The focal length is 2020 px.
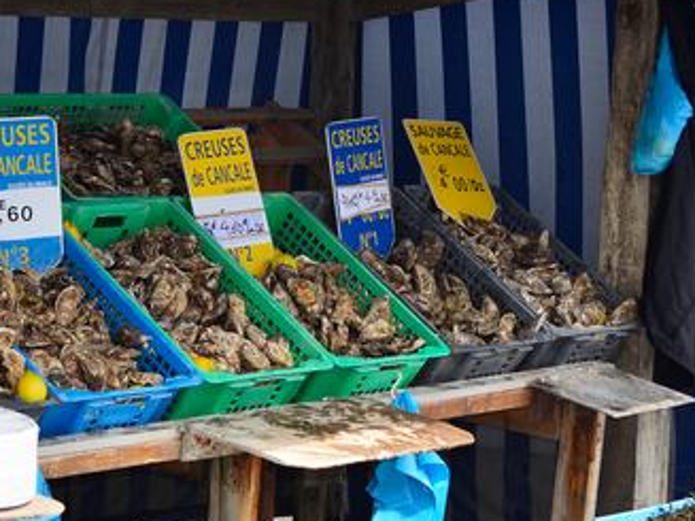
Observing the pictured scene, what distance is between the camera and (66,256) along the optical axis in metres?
6.01

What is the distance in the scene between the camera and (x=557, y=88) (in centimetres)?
747

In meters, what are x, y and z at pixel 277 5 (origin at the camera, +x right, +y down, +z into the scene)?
(-0.26, -0.96, 7.57)

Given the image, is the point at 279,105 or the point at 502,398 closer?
the point at 502,398

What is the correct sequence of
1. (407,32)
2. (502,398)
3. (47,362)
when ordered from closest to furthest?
1. (47,362)
2. (502,398)
3. (407,32)

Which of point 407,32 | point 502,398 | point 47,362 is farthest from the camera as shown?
point 407,32

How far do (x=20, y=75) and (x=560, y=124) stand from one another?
6.53 feet

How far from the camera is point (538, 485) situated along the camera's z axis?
772 cm

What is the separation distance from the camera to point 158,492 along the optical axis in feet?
24.5

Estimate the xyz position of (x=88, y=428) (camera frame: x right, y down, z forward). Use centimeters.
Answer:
(-70, 45, 541)

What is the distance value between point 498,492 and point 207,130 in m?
1.92

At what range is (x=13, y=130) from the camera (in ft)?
19.6

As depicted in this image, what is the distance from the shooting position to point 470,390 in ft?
21.2

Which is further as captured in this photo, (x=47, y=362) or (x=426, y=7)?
(x=426, y=7)

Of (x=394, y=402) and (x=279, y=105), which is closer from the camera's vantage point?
(x=394, y=402)

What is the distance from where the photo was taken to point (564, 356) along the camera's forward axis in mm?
6933

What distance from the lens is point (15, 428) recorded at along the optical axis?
184 inches

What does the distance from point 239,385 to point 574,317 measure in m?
1.65

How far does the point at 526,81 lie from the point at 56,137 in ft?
6.89

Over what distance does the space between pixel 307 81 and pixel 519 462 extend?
168 centimetres

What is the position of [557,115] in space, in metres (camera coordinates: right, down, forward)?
(0.78, -0.54, 7.51)

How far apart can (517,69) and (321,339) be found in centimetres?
178

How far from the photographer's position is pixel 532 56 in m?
7.53
